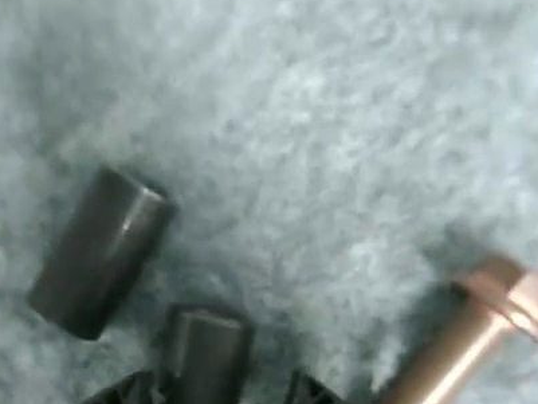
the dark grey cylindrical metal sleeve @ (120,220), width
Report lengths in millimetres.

18

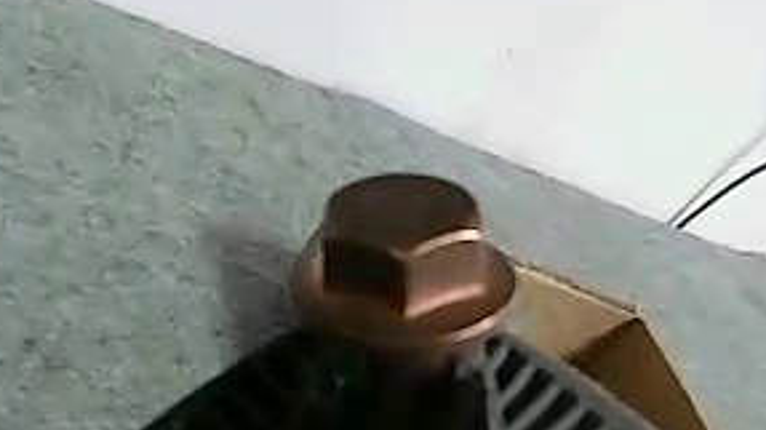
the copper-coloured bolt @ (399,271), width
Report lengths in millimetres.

21

